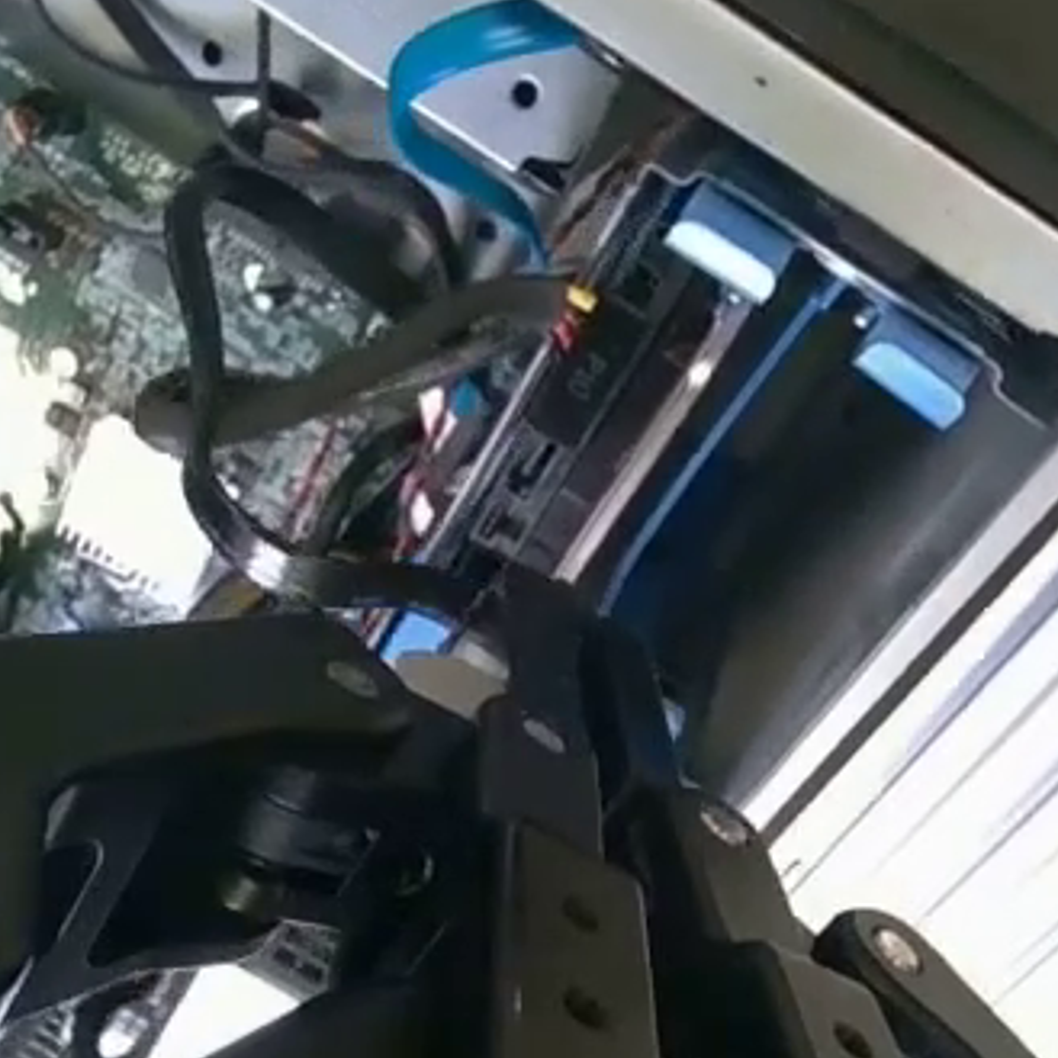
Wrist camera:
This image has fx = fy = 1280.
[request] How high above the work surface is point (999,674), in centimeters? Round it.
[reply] 0
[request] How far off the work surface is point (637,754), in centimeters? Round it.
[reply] 24
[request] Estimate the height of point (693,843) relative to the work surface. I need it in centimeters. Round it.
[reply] 25
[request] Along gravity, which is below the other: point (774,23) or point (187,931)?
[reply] point (774,23)
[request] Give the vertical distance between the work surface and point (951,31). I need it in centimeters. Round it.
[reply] 18
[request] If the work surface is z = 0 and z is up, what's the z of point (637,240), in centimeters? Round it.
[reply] 16
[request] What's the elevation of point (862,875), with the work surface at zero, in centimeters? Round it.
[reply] 0
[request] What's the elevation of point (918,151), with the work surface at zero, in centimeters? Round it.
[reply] 18
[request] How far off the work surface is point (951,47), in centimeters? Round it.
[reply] 18
